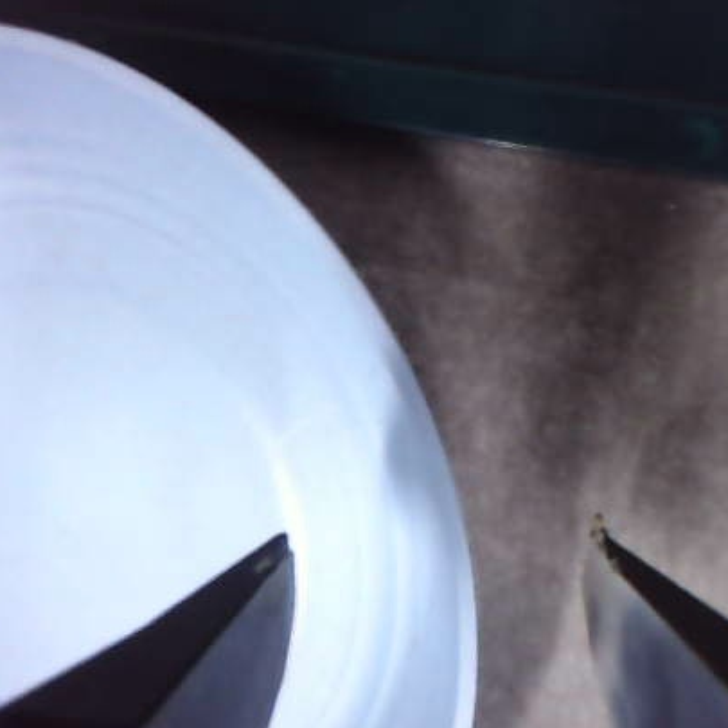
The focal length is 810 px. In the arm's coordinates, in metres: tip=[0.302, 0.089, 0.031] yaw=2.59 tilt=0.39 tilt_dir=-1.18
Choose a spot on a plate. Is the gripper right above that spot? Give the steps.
Plate: at (128, 374)
Going straight down, the gripper lands at: (444, 549)
Gap right in the image ≈ -0.074 m
Gap up in the image ≈ 0.024 m
Image right, in the arm's axes = (cos(yaw), sin(yaw)) = (cos(2.59), sin(2.59)) = (-0.852, 0.524)
Image up, in the arm's axes = (-sin(yaw), cos(yaw)) = (-0.524, -0.852)
Move = gap right · image right + gap up · image up = -0.074 · (-0.852, 0.524) + 0.024 · (-0.524, -0.852) = (0.050, -0.059) m
Goal = tip + move = (0.302, 0.089) + (0.050, -0.059) = (0.352, 0.030) m
Length of the move = √(0.050² + (-0.059)²) = 0.077 m
Lined up (within 0.02 m)? 0.077 ≥ 0.02, so no
